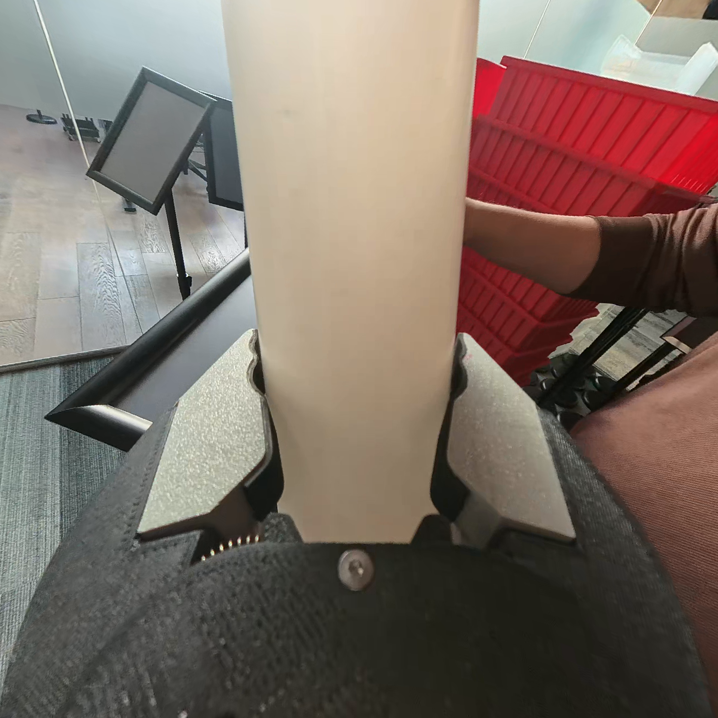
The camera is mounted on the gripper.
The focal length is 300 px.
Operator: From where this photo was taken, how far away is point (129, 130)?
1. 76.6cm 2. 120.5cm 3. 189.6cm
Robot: 1.
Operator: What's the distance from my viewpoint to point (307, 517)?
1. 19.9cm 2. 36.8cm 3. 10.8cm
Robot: 3.
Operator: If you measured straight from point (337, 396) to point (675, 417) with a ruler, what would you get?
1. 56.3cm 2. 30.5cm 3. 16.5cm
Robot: 2.
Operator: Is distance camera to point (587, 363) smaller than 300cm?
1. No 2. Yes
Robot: 2.
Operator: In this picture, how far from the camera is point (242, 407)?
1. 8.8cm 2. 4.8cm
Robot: 1.
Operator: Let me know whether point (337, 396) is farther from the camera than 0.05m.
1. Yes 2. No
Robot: 1.
